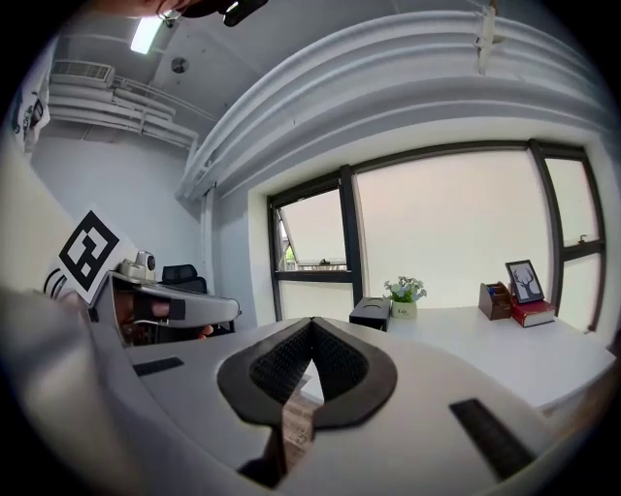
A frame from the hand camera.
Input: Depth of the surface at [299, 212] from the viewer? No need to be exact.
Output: 1.6 m
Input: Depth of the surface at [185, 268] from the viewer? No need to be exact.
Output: 1.2 m
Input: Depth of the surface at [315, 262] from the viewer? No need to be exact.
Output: 1.6 m
